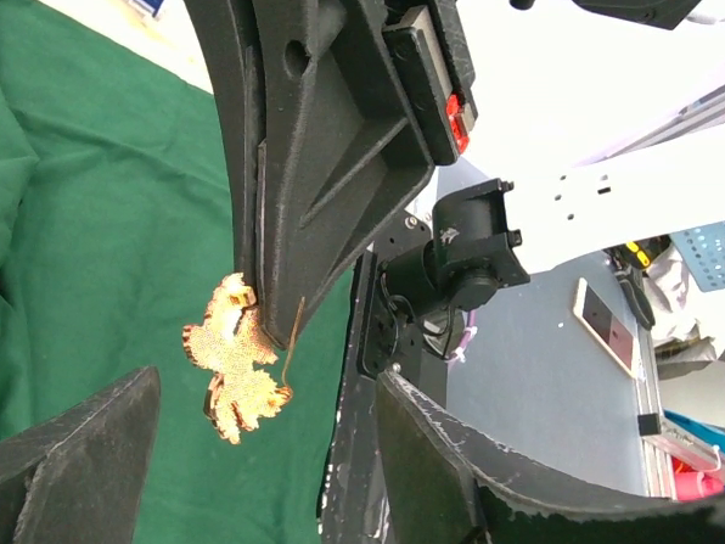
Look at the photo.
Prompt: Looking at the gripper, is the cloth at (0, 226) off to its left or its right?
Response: left

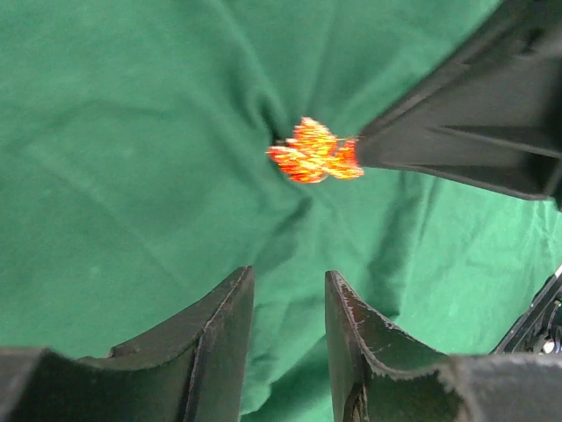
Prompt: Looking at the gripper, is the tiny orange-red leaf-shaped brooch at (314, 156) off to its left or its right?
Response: right

